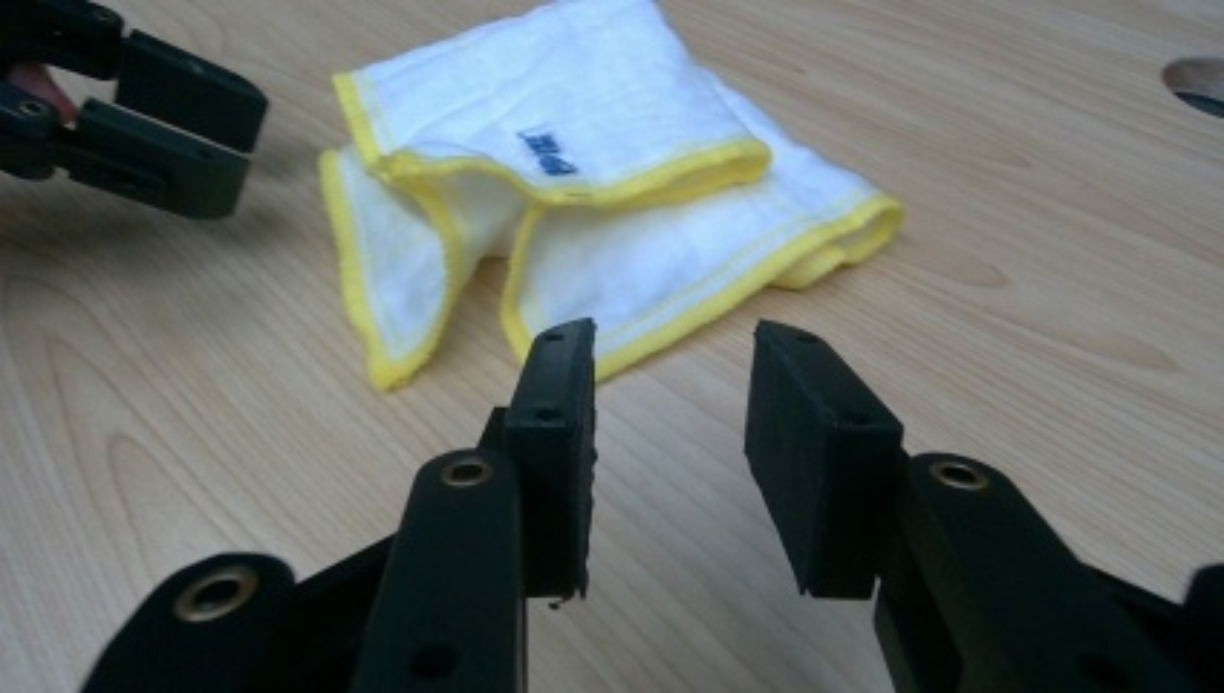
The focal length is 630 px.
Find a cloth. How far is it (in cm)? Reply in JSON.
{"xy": [558, 151], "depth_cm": 19.3}
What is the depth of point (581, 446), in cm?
7.6
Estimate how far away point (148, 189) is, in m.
0.179
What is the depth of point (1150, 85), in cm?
26.4
